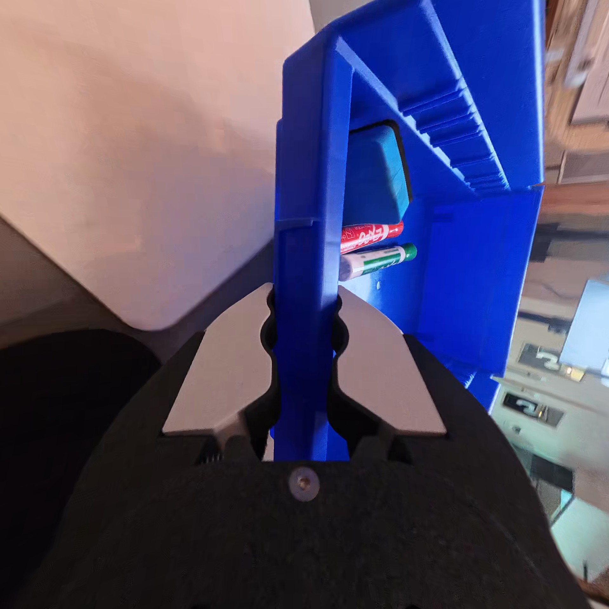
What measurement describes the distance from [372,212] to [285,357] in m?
0.095

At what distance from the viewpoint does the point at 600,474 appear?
152.09 inches

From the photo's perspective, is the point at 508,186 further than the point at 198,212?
Yes

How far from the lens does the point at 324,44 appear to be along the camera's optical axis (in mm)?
88

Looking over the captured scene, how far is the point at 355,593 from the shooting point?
3.8cm

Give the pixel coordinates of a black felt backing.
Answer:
(405, 162)

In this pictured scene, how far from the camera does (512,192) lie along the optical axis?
258mm

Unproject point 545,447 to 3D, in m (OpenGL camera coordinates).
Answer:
(4.079, -2.425, -4.326)

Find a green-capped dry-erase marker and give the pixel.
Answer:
[379, 260]

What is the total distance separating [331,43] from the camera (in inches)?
3.41

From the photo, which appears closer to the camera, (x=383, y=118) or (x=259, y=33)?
(x=383, y=118)

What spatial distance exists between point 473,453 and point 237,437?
54 mm

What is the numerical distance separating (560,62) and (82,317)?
54.0 cm

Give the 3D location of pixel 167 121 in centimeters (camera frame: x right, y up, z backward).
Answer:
(-7.4, 9.9, -13.8)

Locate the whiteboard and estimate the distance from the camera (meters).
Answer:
[138, 148], 0.131 meters

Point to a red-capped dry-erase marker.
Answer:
(372, 235)

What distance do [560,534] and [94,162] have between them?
6.955 meters

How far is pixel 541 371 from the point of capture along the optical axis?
419.3 cm

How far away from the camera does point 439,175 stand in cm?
21.2

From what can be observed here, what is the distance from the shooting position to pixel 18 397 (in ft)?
0.359

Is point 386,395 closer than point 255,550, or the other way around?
point 255,550
